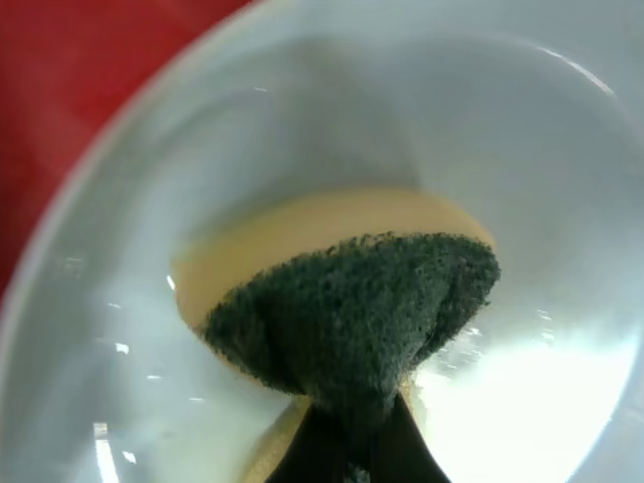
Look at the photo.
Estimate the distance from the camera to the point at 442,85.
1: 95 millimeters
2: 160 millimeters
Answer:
1: 95 millimeters
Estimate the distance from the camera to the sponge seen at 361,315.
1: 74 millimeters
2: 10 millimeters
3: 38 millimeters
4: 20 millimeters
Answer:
1: 74 millimeters
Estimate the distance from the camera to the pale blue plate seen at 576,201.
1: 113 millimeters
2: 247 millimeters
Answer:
1: 113 millimeters
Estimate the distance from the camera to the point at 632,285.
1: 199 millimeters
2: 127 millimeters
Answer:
2: 127 millimeters
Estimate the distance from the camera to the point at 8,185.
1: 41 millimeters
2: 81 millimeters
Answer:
2: 81 millimeters
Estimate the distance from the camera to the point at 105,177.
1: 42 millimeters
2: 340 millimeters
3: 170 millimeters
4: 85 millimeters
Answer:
4: 85 millimeters
